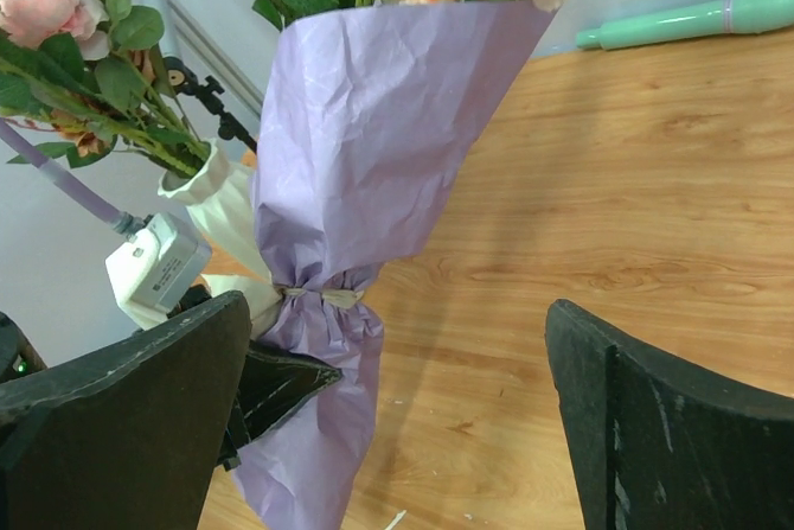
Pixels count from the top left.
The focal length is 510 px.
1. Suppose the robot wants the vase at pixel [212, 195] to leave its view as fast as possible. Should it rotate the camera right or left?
right
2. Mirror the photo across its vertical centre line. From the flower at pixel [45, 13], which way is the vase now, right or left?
left
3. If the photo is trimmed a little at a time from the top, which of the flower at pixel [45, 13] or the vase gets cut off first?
the flower
